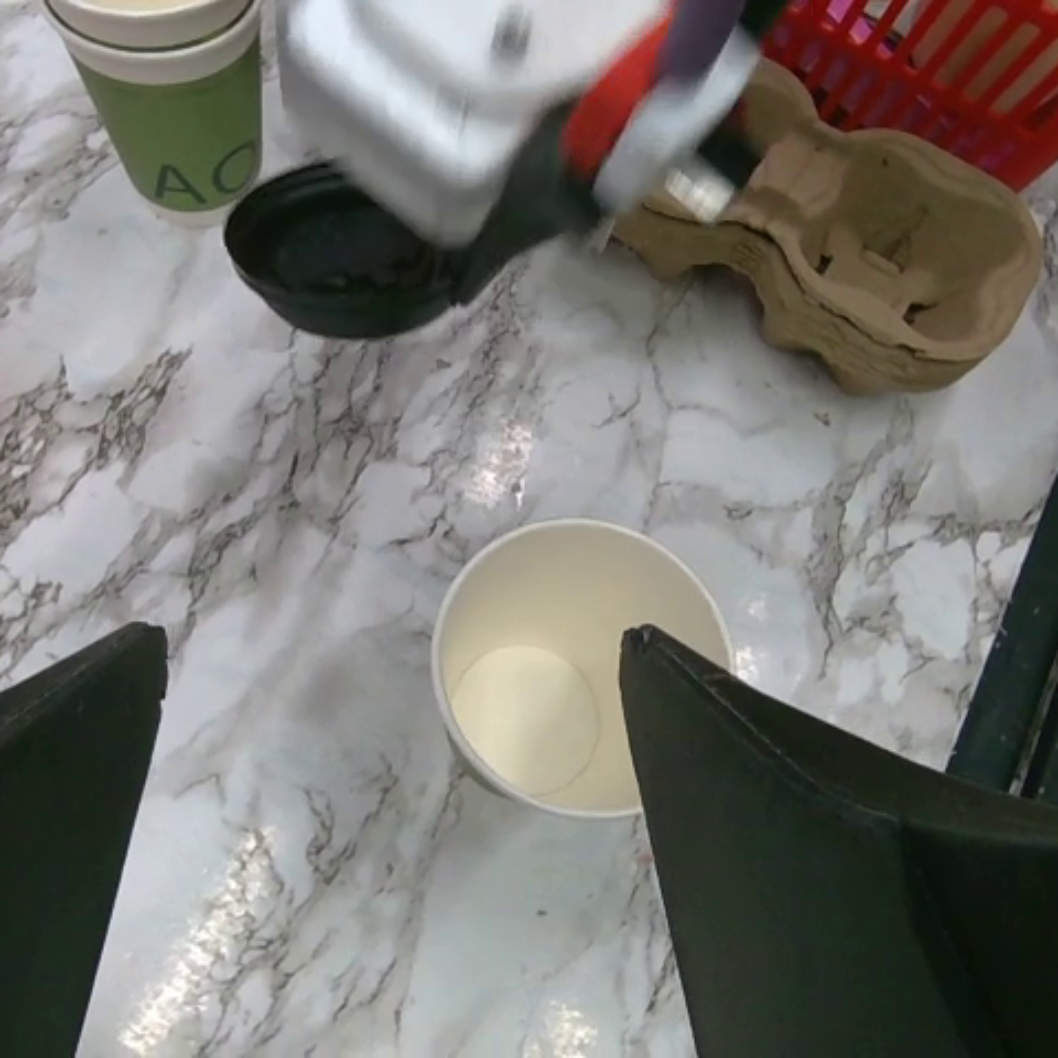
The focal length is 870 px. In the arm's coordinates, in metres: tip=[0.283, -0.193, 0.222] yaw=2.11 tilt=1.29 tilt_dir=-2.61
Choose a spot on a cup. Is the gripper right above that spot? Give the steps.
Cup: at (541, 607)
Where the gripper would land: (389, 798)
Offset right in the image ~ 0.055 m
Offset up in the image ~ 0.064 m
Image right, in the arm's axes = (cos(yaw), sin(yaw)) = (cos(2.11), sin(2.11)) = (-0.513, 0.858)
Image up, in the arm's axes = (-sin(yaw), cos(yaw)) = (-0.858, -0.513)
Move = offset right * image right + offset up * image up = 0.055 * (-0.513, 0.858) + 0.064 * (-0.858, -0.513) = (-0.083, 0.014) m
Target = tip + move = (0.283, -0.193) + (-0.083, 0.014) = (0.200, -0.179) m
Distance to move = sqrt((-0.083)**2 + 0.014**2) = 0.084 m
Lined up (within 0.02 m)? 0.084 >= 0.02, so no
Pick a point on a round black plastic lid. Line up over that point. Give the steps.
Round black plastic lid: at (316, 247)
Where the gripper would land: (389, 798)
Offset right in the image ~ -0.029 m
Offset up in the image ~ 0.174 m
Image right, in the arm's axes = (cos(yaw), sin(yaw)) = (cos(2.11), sin(2.11)) = (-0.513, 0.858)
Image up, in the arm's axes = (-sin(yaw), cos(yaw)) = (-0.858, -0.513)
Move = offset right * image right + offset up * image up = -0.029 * (-0.513, 0.858) + 0.174 * (-0.858, -0.513) = (-0.134, -0.114) m
Target = tip + move = (0.283, -0.193) + (-0.134, -0.114) = (0.149, -0.307) m
Distance to move = sqrt((-0.134)**2 + (-0.114)**2) = 0.176 m
Lined up to begin with (within 0.02 m)? 0.176 >= 0.02, so no
